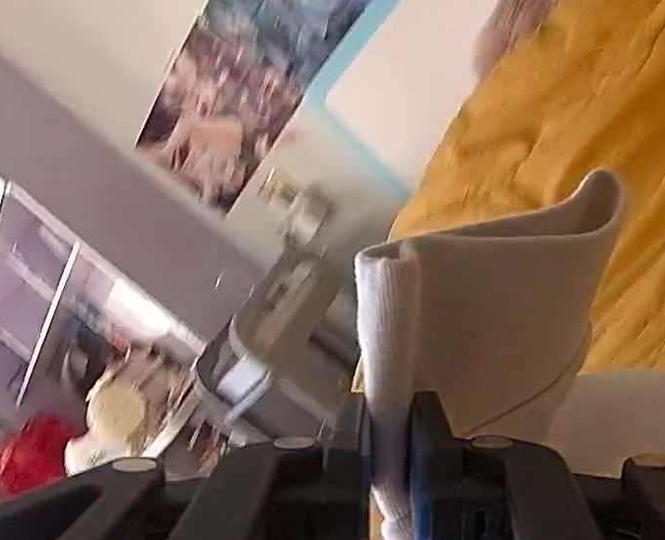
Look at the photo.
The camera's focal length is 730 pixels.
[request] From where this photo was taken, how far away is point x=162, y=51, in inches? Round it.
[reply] Roughly 59 inches.
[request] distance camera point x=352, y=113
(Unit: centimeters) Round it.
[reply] Maybe 135 centimeters.
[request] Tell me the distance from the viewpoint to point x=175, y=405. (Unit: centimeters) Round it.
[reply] Somewhere near 151 centimeters.
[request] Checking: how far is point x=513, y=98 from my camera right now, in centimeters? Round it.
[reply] Looks like 87 centimeters.
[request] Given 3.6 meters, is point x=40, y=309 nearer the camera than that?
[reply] yes
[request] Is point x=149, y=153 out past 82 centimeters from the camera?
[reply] yes
